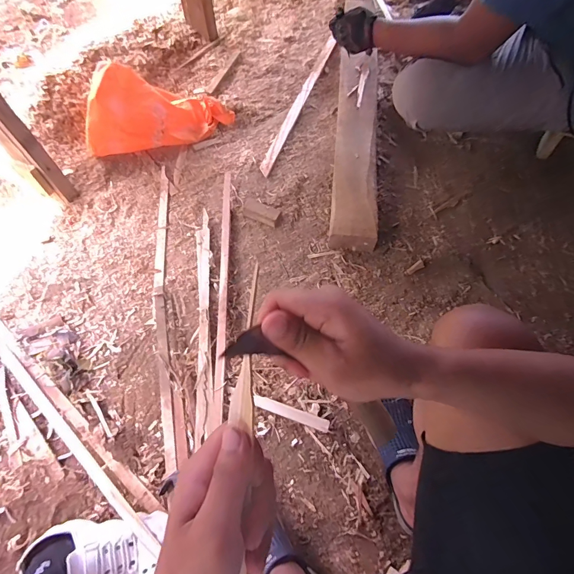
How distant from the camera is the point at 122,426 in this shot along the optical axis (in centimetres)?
76.3

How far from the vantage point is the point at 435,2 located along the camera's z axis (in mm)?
1105

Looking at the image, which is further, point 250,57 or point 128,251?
point 250,57

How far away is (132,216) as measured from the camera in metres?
1.04

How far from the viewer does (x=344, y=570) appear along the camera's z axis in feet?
2.04

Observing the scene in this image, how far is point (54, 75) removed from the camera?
108.8cm

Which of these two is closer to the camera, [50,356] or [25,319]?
[50,356]

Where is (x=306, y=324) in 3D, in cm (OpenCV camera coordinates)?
(1.2, 2.4, 22.7)

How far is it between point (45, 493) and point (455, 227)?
3.761 feet

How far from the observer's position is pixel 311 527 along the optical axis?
65.4cm

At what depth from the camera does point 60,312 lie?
0.91 metres

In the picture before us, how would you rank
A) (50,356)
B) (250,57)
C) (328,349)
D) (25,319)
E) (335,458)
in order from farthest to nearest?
1. (250,57)
2. (25,319)
3. (50,356)
4. (335,458)
5. (328,349)

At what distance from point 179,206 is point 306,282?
1.487 ft

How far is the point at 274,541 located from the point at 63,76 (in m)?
1.38

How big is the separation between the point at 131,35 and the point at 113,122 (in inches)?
17.56

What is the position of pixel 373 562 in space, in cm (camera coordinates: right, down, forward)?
(15.3, 48.8, 62.6)

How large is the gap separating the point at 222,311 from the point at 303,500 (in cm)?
44.2

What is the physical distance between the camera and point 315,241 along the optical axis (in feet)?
3.17

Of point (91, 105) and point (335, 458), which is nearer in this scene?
point (335, 458)

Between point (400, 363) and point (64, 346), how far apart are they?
0.85 m

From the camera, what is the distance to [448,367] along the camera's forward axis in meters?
0.25

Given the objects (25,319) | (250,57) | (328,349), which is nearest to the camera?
(328,349)

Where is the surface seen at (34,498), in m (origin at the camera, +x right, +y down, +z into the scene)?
(-0.503, 0.420, 0.701)
